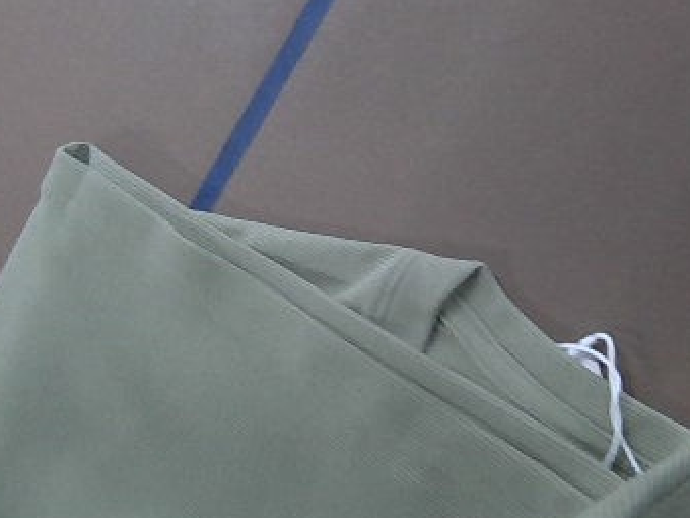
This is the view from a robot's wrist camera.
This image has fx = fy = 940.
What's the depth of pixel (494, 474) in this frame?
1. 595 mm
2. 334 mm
2

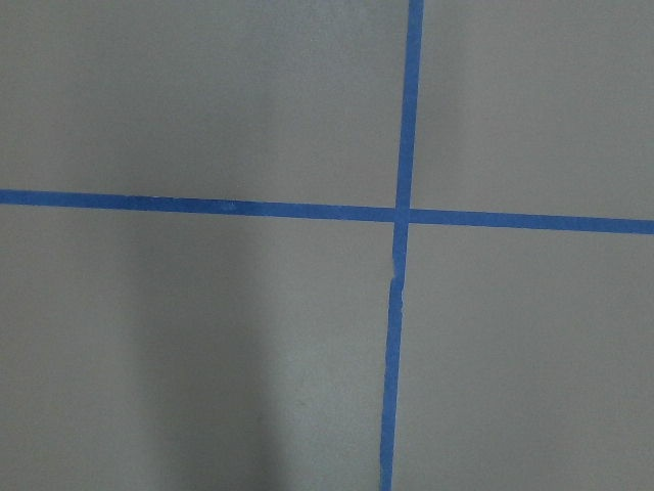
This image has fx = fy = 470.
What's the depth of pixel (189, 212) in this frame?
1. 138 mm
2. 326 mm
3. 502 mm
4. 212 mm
2

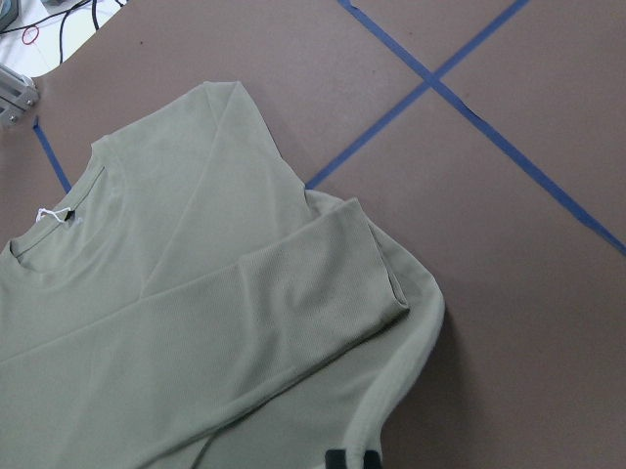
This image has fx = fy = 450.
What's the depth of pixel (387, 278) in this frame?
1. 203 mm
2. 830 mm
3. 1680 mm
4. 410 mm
4

